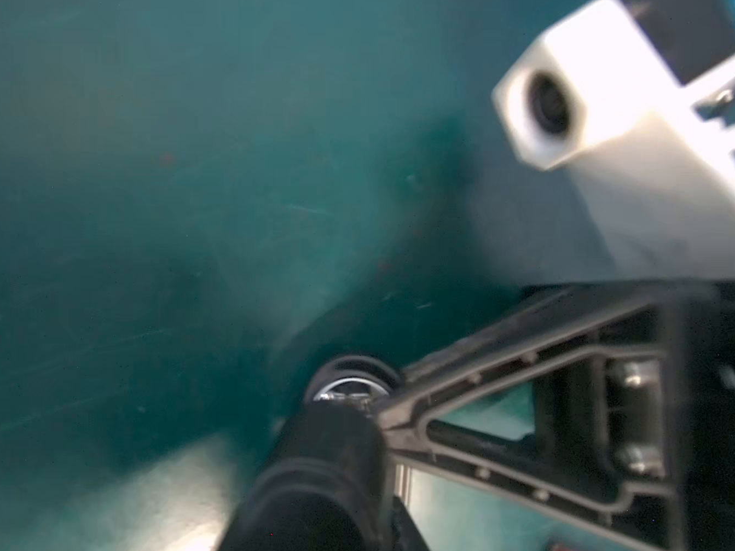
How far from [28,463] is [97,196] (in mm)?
72

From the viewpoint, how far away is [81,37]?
94 millimetres

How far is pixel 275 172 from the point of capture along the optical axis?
0.120 m

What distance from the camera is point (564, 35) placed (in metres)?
0.097

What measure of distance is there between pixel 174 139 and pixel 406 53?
0.090m

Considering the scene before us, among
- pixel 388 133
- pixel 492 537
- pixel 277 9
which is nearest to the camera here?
pixel 277 9

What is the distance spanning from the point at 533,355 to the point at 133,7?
14.6cm

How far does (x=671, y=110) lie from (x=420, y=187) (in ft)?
0.233

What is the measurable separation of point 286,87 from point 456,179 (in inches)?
2.92

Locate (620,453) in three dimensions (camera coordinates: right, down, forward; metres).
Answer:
(0.062, 0.042, 0.100)

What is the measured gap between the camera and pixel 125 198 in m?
0.100

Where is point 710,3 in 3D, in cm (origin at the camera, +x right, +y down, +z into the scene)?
(9.0, -6.8, 11.3)

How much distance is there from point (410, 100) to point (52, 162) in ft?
0.390

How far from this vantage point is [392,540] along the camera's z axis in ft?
0.243

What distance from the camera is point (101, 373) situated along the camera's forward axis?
9.8 centimetres

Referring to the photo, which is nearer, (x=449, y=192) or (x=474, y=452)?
(x=474, y=452)

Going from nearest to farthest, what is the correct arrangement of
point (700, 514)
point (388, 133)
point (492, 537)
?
point (700, 514), point (388, 133), point (492, 537)

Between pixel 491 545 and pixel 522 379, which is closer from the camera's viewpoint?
pixel 522 379

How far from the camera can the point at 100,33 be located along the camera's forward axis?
0.096 m

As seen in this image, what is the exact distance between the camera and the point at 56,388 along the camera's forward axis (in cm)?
9.3

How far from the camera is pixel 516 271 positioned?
0.172m

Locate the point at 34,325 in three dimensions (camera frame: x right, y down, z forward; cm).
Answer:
(-9.2, 1.3, 9.0)

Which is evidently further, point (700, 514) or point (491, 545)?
point (491, 545)
